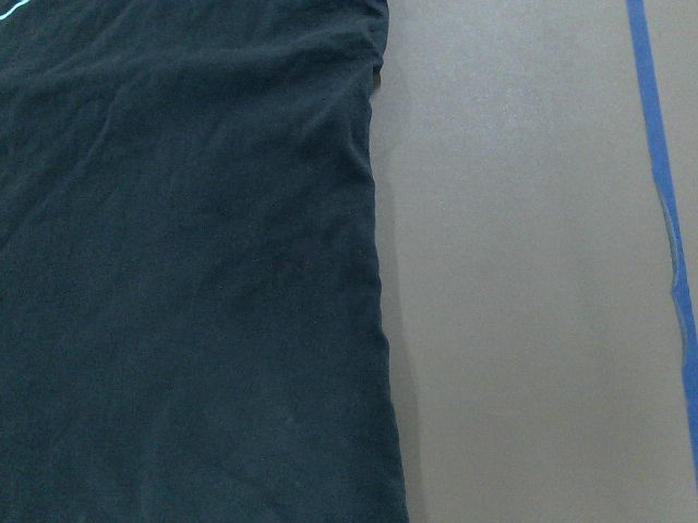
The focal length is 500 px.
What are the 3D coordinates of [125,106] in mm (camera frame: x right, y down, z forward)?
(-148, -101, 332)

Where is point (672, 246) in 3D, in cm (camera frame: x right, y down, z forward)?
(17.2, -0.7, 26.8)

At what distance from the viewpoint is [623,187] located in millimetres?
280

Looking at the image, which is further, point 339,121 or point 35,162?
point 35,162

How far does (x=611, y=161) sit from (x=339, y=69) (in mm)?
169

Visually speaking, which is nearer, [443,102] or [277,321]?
[277,321]

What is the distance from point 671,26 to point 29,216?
41.3 centimetres

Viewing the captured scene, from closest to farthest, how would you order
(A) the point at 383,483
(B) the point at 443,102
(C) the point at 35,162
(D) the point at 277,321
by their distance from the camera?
(A) the point at 383,483 → (D) the point at 277,321 → (B) the point at 443,102 → (C) the point at 35,162

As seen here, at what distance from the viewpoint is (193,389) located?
0.922 ft

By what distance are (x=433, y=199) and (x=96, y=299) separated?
0.209m

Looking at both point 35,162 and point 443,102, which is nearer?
point 443,102

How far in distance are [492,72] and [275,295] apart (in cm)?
18.8

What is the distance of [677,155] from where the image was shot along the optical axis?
0.921ft

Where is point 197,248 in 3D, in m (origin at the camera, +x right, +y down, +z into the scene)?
(-0.091, -0.007, 0.302)

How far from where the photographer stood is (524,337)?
10.55 inches

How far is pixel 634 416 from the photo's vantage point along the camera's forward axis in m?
0.252

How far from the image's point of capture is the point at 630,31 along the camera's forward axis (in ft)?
0.992

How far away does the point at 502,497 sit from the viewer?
0.823 ft

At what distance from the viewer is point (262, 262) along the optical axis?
0.965 feet

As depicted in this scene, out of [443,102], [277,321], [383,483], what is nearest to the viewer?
[383,483]

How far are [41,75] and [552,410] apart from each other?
387mm

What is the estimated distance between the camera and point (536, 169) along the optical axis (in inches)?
11.40

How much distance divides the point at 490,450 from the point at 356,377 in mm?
77
